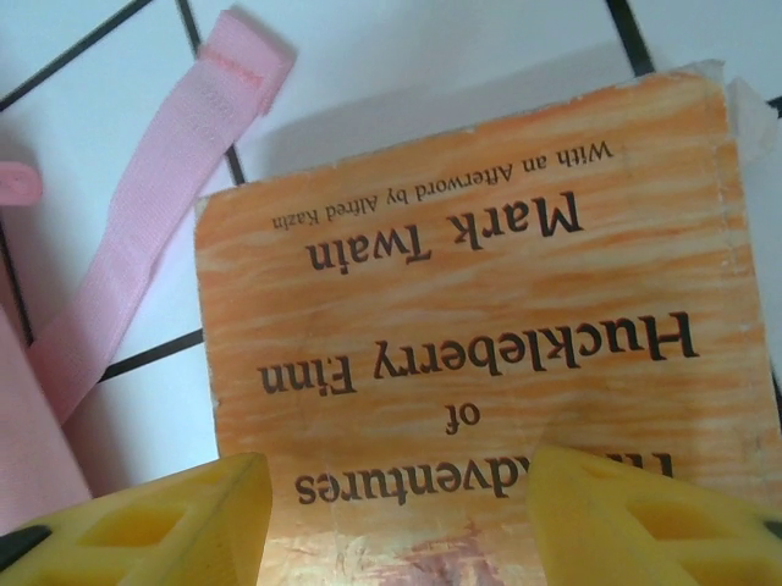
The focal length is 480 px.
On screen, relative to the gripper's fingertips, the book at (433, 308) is higher.
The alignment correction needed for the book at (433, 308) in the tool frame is 0.2 in to the right and 1.1 in up.
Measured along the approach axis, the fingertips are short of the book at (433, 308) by 0.6 in.
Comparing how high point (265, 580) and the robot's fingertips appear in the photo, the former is lower.
